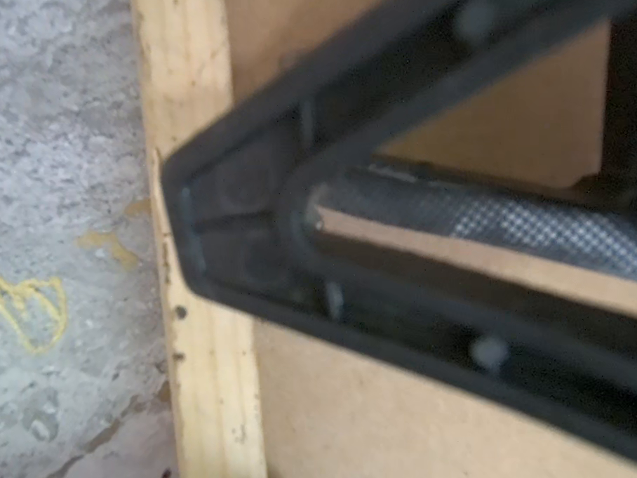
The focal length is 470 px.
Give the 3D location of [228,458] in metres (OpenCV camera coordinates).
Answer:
(-0.016, 0.036, 0.080)

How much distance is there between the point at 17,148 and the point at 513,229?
92 mm

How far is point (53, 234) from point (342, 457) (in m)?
0.076

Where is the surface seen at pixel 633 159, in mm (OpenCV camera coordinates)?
(49, -11, 86)

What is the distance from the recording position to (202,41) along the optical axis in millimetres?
76

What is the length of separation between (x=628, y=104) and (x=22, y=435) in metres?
0.120

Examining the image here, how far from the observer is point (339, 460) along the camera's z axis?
0.345ft

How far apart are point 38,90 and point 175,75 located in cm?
3.2

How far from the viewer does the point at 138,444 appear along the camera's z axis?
0.305ft

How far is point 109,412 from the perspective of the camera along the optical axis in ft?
0.297

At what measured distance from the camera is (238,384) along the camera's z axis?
0.080 metres

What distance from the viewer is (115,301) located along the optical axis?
0.090m

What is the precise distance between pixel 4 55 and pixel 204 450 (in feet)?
0.255

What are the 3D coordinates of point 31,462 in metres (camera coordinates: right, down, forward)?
(-0.058, 0.042, 0.085)

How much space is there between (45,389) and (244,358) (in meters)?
0.043

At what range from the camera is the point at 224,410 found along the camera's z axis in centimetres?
7.9

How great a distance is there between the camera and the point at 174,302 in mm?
75

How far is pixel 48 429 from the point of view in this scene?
8.6cm
